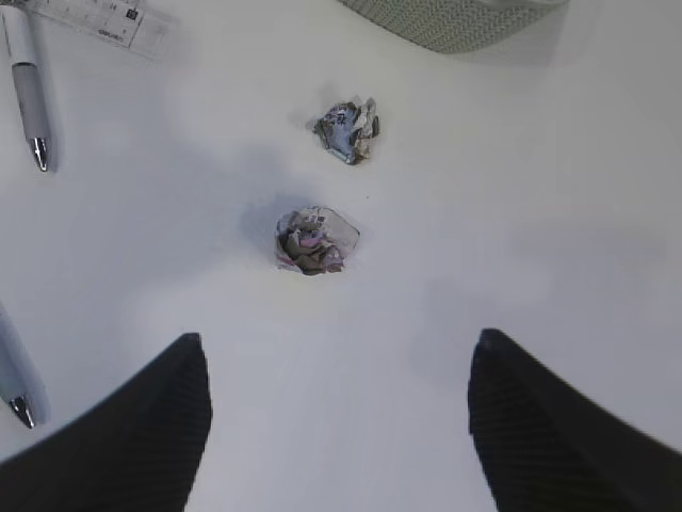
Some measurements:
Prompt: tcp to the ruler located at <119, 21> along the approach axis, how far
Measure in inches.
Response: 8.7in

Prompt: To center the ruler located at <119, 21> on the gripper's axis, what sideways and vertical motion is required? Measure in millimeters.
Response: left: 117mm; up: 60mm

